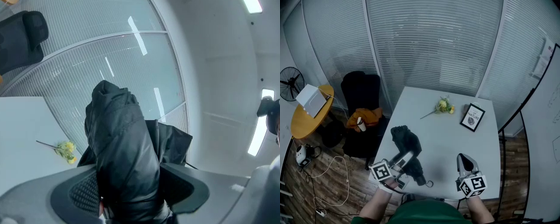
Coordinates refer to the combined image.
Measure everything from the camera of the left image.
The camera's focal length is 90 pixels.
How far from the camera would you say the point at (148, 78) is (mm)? 1059 mm
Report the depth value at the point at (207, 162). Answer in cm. 236.4 cm
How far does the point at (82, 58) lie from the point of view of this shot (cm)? 67.0 cm
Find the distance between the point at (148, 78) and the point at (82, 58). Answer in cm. 72.3 cm
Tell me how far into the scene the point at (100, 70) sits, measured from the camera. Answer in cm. 77.0 cm
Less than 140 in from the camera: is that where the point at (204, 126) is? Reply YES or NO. YES
